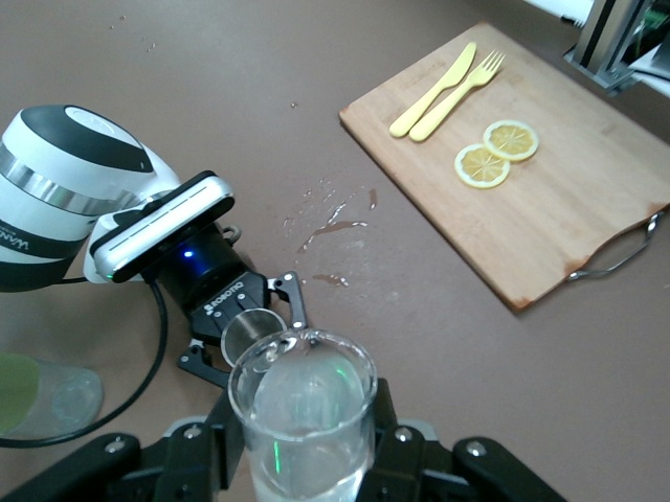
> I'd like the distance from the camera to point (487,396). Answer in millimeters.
375 millimeters
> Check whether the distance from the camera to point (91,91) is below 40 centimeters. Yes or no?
no
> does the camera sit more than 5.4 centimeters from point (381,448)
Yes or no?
yes
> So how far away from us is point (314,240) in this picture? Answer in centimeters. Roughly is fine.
48 centimeters
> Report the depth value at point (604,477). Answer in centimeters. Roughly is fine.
33 centimeters
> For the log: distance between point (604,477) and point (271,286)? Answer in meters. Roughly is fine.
0.32 meters
